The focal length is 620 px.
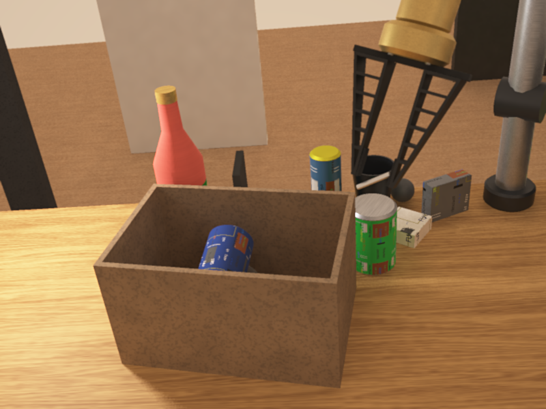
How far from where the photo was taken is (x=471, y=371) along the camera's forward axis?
783 mm

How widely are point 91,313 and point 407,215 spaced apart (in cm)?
53.8

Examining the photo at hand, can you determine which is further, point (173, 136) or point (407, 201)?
point (407, 201)

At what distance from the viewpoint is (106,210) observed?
1.196 m

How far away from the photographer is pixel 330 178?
3.406ft

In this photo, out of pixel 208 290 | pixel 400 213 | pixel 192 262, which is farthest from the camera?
pixel 400 213

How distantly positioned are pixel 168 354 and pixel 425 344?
343mm

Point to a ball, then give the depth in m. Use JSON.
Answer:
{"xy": [403, 191], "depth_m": 1.106}

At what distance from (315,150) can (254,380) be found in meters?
0.415

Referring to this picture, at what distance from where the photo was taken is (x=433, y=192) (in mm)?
1037

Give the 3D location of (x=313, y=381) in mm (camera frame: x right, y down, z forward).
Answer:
(52, 225, 780)

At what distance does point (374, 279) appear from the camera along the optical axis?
37.54 inches

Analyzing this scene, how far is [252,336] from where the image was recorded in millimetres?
761

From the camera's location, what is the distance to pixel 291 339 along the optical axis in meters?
0.749

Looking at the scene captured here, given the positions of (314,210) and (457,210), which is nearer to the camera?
(314,210)

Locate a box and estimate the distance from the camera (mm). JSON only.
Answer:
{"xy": [446, 195], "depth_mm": 1053}

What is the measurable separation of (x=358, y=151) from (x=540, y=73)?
0.542 m

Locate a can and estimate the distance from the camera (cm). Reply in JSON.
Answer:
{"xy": [375, 234], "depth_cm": 91.5}

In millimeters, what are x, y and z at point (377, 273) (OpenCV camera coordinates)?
(162, 107, 954)

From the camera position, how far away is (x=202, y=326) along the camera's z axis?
770mm
